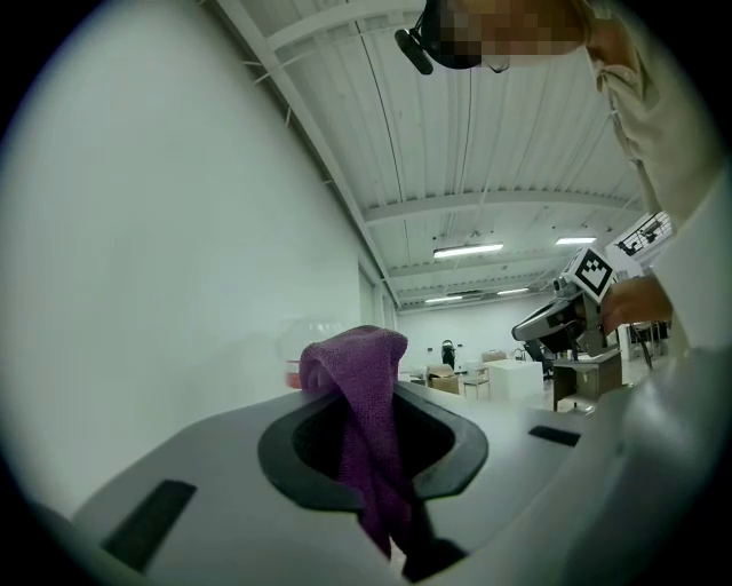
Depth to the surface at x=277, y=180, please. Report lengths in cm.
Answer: 90.4 centimeters
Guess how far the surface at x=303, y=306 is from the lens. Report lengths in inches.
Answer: 41.7 inches
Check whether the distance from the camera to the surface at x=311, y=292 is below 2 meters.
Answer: yes
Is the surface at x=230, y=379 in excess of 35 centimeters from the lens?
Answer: yes
